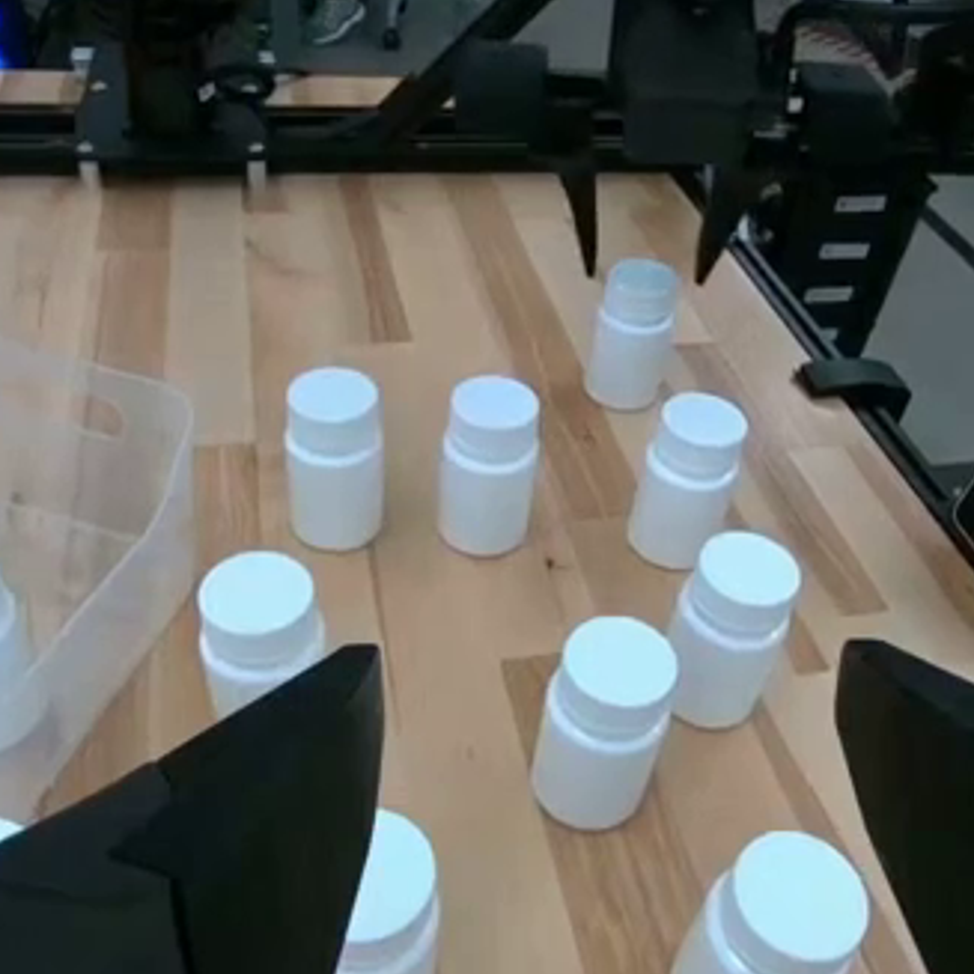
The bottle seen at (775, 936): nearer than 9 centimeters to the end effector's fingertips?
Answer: No
